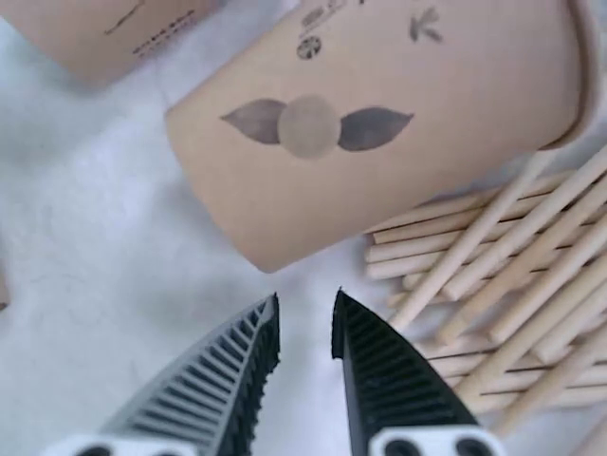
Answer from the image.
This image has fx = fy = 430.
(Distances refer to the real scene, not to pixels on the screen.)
Between point (455, 225) and point (471, 377), what's the distance? No need to be exact.
5cm
Between point (232, 133) and point (387, 250), what's the distance? No need to be exact.
7cm
Between point (543, 66) and point (541, 183), what's the distance? No need to be exact.
6cm
Depth check: which is nearer the camera, point (232, 133) or point (541, 183)?
point (232, 133)
What distance separates point (471, 377) from the camera? No need to be exact.
13cm
Point (455, 225) is less than 30cm from camera, true? True or false?
true
Estimate how far from the lens point (577, 356) is. No need to be exact.
13cm
